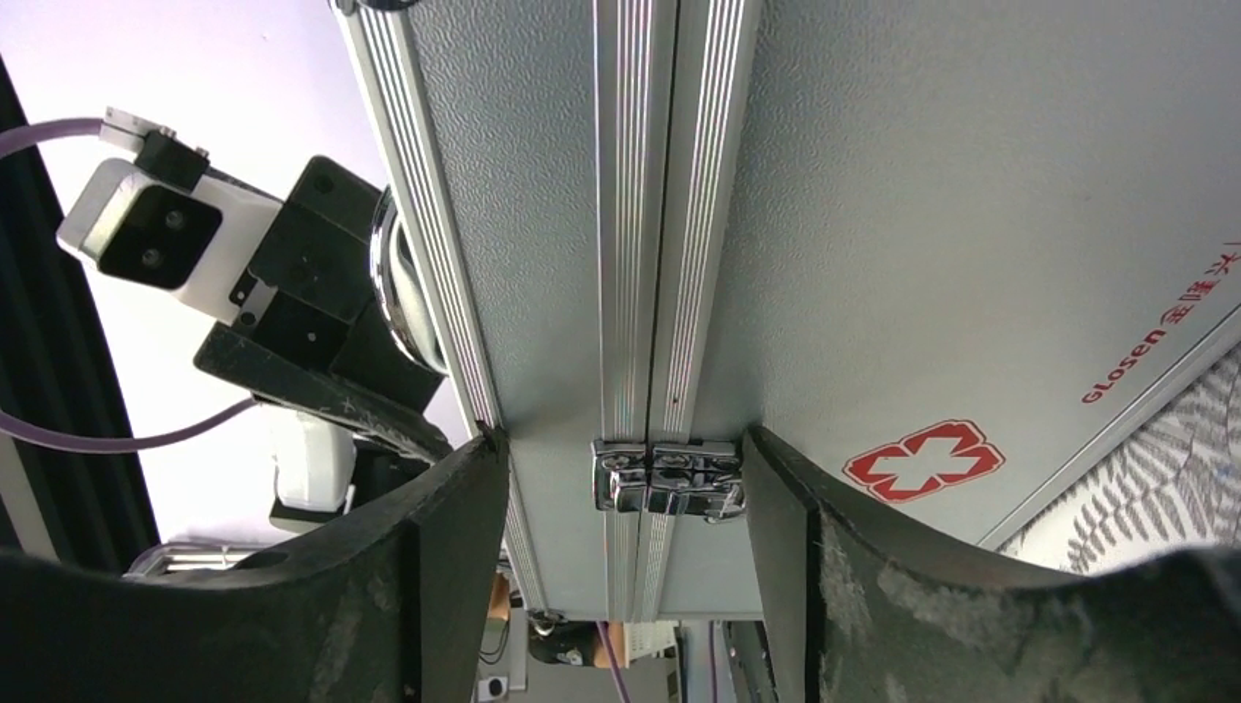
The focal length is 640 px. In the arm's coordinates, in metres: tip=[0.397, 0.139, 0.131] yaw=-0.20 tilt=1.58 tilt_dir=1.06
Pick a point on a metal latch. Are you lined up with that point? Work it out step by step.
Metal latch: at (678, 479)
Going straight down, the gripper lands at: (640, 437)
Offset right in the picture ≈ -0.007 m, after correcting for the viewing angle (in raw pixels, the point is right of the landing spot)
Offset up in the picture ≈ -0.006 m
Picture right, in the arm's axes = (cos(yaw), sin(yaw)) = (cos(-0.20), sin(-0.20)) = (0.980, -0.199)
Picture up, in the arm's axes = (-sin(yaw), cos(yaw)) = (0.199, 0.980)
Move = offset right · picture right + offset up · picture up = -0.007 · (0.980, -0.199) + (-0.006) · (0.199, 0.980) = (-0.008, -0.004) m
New position = tip + move = (0.397, 0.139) + (-0.008, -0.004) = (0.389, 0.135) m
Length of the move = √((-0.008)² + (-0.004)²) = 0.009 m
Lined up (within 0.02 m)? 0.009 < 0.02, so yes
